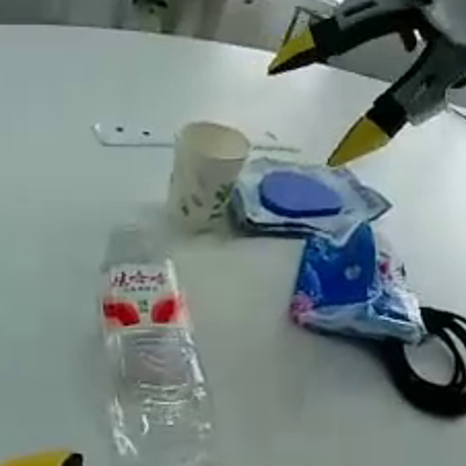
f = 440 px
If the paper cup and the flat blue packet at (306, 196) traded places in a tray, with the flat blue packet at (306, 196) moving to where the paper cup is, which way in the image would the flat blue packet at (306, 196) move, left or right? Format: JSON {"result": "left"}
If I put my fingers on the left side of the blue tissue pack, from the camera's view, are they between the blue tissue pack and the paper cup? Format: JSON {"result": "yes"}
If the gripper ignored the item closer to the image's bottom edge, which of the blue tissue pack or the flat blue packet at (306, 196) would it pick? Format: JSON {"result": "the flat blue packet"}
If each half of the frame held a separate inventory, which half's inventory, left or right, would contain the blue tissue pack? Format: JSON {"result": "right"}
